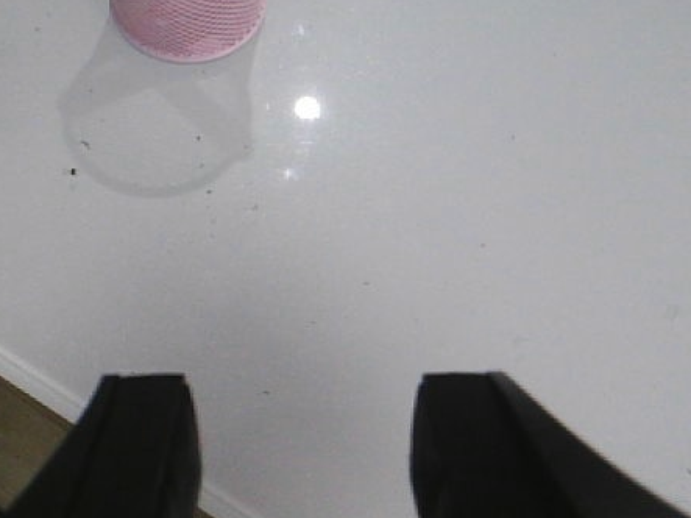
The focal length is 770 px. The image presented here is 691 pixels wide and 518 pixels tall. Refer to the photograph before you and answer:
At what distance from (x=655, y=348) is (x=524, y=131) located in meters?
0.120

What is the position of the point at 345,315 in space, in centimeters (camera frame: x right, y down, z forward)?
(0.0, 2.6, 34.8)

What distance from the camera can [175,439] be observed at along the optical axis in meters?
0.099

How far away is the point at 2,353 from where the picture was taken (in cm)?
32.1

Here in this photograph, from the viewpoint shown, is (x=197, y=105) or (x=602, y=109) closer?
(x=197, y=105)

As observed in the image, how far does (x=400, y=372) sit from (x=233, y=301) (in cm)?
8.0

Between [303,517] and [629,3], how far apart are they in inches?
12.77

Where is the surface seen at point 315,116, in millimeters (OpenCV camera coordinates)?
(-15, -72, 384)

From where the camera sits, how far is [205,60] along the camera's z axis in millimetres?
387

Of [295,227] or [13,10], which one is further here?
[13,10]

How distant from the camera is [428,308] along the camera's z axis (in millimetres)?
354

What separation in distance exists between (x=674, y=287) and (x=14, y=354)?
0.299 meters

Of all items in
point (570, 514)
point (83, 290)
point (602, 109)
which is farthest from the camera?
point (602, 109)

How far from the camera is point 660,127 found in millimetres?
407

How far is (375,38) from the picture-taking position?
40.7 centimetres

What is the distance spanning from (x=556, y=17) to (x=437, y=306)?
0.604ft

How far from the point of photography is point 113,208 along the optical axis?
0.352m

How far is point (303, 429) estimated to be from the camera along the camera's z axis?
1.071 feet

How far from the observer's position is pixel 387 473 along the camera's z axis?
325 mm

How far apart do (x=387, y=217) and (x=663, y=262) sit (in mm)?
131

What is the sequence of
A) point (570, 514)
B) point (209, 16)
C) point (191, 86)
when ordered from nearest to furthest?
point (570, 514) → point (209, 16) → point (191, 86)

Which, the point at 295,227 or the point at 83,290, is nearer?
the point at 83,290

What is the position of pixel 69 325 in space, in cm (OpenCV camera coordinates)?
(-12.0, 2.9, 32.9)
